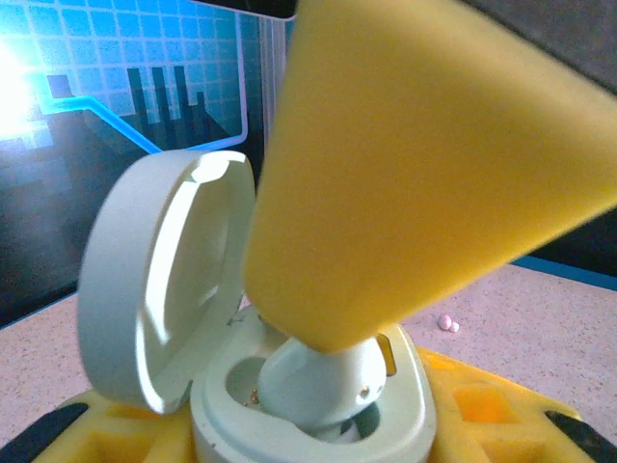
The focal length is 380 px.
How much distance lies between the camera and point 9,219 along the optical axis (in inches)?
18.86

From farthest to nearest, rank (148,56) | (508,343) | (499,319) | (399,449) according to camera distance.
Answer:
(148,56)
(499,319)
(508,343)
(399,449)

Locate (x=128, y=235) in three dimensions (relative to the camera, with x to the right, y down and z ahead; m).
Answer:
(-0.023, 0.001, 0.048)

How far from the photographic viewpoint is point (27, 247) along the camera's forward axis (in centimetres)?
50.5

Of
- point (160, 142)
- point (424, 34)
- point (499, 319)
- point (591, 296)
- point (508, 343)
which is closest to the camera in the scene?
point (424, 34)

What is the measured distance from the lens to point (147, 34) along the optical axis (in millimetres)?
571

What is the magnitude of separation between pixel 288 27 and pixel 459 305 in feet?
2.01

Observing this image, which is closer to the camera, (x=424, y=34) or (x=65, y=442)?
(x=424, y=34)

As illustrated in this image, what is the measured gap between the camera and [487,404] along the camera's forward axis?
2.73 inches

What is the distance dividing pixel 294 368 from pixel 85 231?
60.8 centimetres

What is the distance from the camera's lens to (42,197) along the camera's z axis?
1.660 feet

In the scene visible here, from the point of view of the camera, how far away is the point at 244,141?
2.631ft

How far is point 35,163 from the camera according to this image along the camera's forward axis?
489 millimetres

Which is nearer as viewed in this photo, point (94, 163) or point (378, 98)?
point (378, 98)

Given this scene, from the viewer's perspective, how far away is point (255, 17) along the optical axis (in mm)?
740

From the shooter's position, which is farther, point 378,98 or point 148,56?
point 148,56

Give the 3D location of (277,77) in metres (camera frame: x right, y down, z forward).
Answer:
(-0.066, -0.323, 0.788)

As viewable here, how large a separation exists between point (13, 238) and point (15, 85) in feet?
0.64

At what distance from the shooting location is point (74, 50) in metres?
0.50

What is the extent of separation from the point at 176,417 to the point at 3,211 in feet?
1.81

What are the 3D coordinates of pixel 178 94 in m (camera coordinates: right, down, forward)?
(-0.223, -0.235, 0.642)

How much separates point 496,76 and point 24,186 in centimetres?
60.1
